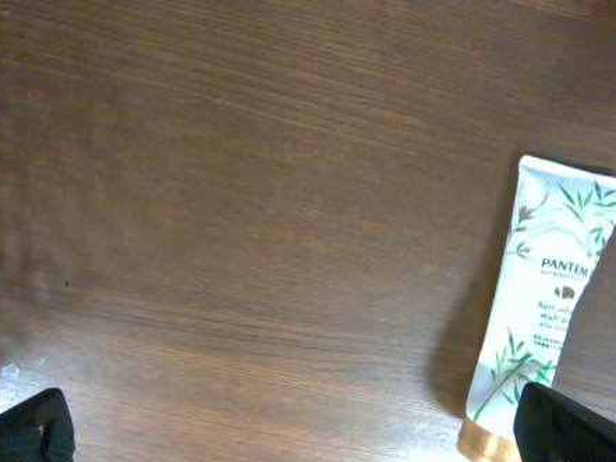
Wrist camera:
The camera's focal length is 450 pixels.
Prompt: In this image, how far are the gripper's fingertips from the tube located at (569, 201)?
Response: 279 mm

